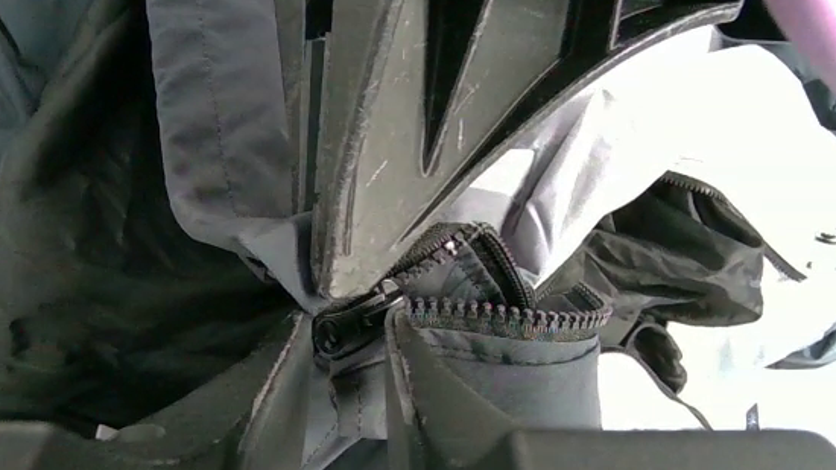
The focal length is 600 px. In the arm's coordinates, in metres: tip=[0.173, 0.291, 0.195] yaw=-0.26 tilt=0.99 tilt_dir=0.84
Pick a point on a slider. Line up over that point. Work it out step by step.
Slider: at (350, 329)
Spot straight below the gripper: (347, 323)
Error right in the picture: about 0.001 m
Error up in the picture: about -0.002 m
Picture right, in the arm's axes = (cos(yaw), sin(yaw)) = (cos(-0.26), sin(-0.26)) = (0.966, -0.257)
Picture up, in the arm's axes = (-sin(yaw), cos(yaw)) = (0.257, 0.966)
Move = error right * picture right + error up * picture up = 0.001 * (0.966, -0.257) + (-0.002) * (0.257, 0.966) = (0.000, -0.002) m
Goal = tip + move = (0.173, 0.291) + (0.000, -0.002) = (0.173, 0.289) m
Distance to move = sqrt(0.000^2 + (-0.002)^2) = 0.002 m
Lined up before the move (within 0.02 m)? 0.002 < 0.02, so yes
